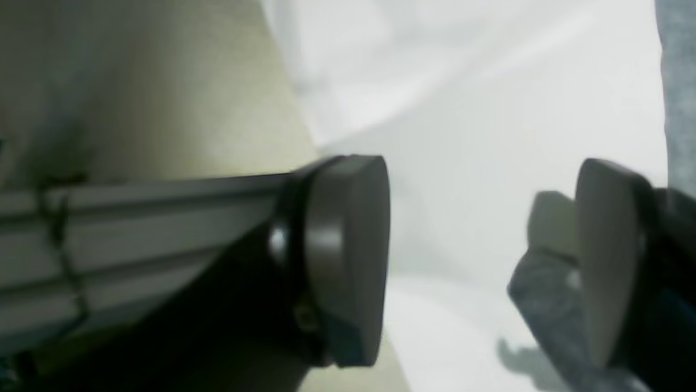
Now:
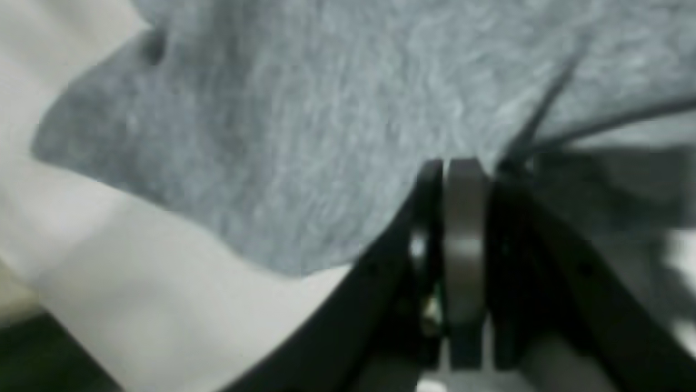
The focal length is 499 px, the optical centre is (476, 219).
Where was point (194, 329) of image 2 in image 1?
[405, 223]
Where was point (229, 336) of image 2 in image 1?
[427, 238]
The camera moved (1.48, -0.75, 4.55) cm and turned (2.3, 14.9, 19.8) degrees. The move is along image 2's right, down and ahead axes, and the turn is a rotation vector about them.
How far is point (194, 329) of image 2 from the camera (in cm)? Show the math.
In image 1: (405, 223)
Lens distortion: small
Corrected for the turn = (405, 223) rotated by (-2.3, -14.9, -19.8) degrees = (276, 293)
Shift in x = 276 - 194 = 82 px
Pixels from centre = 276 - 476 = -200 px
Depth = (focal length × move right - pixels from centre × move ahead) / shift = (499 × 1.48 - (-200) × 4.55) / 82 = (738.52 - (-910)) / 82 = 1648.52 / 82 = 20.1 cm
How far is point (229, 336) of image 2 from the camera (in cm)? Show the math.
In image 1: (427, 238)
Lens distortion: small
Corrected for the turn = (427, 238) rotated by (-2.3, -14.9, -19.8) degrees = (306, 299)
Shift in x = 306 - 229 = 77 px
Pixels from centre = 306 - 476 = -170 px
Depth = (focal length × move right - pixels from centre × move ahead) / shift = (499 × 1.48 - (-170) × 4.55) / 77 = (738.52 - (-773.5)) / 77 = 1512.02 / 77 = 19.6 cm
